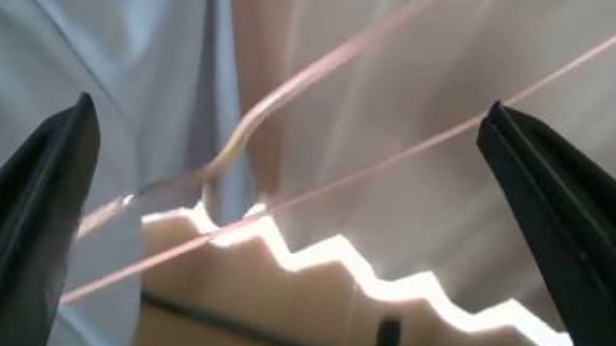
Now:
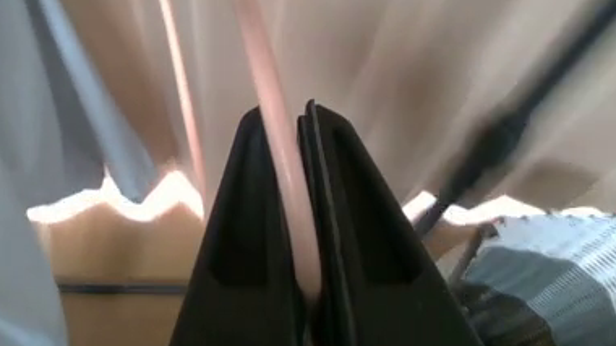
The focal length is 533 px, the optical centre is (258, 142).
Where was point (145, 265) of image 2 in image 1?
[210, 291]
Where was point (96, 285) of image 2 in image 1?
[157, 297]
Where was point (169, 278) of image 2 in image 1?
[229, 312]
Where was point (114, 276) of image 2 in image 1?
[176, 295]
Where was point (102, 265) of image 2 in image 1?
[168, 280]
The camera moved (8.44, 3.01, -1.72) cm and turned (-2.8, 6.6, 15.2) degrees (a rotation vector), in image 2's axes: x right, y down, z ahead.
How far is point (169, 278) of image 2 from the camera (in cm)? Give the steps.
Match in image 1: (229, 312)
Lens distortion: small
Corrected for the turn = (229, 312) rotated by (2.8, -6.6, -15.2) degrees = (211, 295)
Parallax in x = 211 - 169 = 42 px
Pixels from centre = 211 - 258 = -47 px
Depth = (focal length × move right - pixels from centre × move ahead) / parallax = (533 × 8.44 - (-47) × (-1.72)) / 42 = (4498.52 - 80.84) / 42 = 4417.68 / 42 = 105.2 cm
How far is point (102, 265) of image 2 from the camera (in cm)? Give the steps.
Match in image 1: (168, 280)
Lens distortion: small
Corrected for the turn = (168, 280) rotated by (2.8, -6.6, -15.2) degrees = (142, 283)
Parallax in x = 142 - 102 = 40 px
Pixels from centre = 142 - 258 = -116 px
Depth = (focal length × move right - pixels from centre × move ahead) / parallax = (533 × 8.44 - (-116) × (-1.72)) / 40 = (4498.52 - 199.52) / 40 = 4299 / 40 = 107.5 cm
